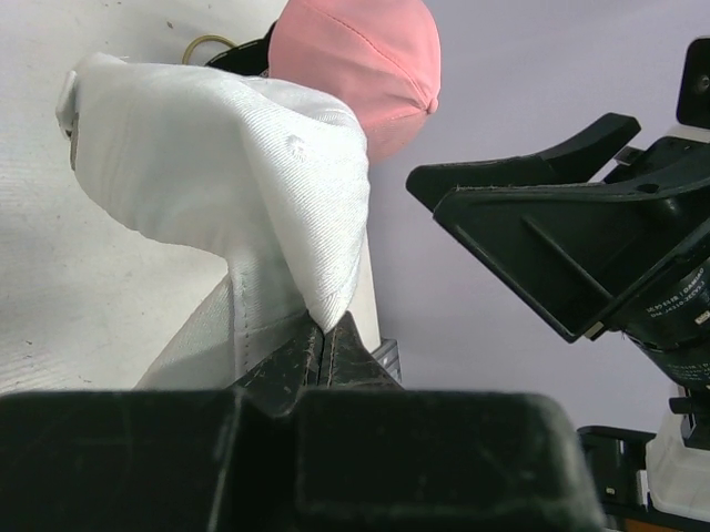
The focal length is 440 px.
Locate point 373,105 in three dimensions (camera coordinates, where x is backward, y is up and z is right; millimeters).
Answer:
(-371, 141, 23)

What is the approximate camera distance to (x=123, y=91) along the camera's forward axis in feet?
0.442

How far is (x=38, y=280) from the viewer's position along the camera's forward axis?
0.334 metres

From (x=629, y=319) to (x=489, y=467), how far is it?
0.660ft

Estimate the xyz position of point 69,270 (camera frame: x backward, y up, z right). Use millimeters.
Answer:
(-354, -1, -227)

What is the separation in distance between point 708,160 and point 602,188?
4.0 cm

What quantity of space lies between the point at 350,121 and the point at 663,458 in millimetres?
413

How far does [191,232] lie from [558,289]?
0.147 meters

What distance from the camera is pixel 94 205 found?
37.4cm

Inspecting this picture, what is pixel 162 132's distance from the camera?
0.131m

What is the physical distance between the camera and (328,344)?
0.109 metres

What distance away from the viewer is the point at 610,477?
1.514 feet

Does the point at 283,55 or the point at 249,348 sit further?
the point at 283,55

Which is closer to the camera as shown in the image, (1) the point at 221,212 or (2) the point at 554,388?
(1) the point at 221,212

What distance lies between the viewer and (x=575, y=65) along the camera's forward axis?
66.7 cm

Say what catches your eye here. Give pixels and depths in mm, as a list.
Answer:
- white fabric [256,178]: 124 mm
- pink dome [355,67]: 350 mm

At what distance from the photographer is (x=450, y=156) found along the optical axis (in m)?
0.778

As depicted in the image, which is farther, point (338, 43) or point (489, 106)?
point (489, 106)
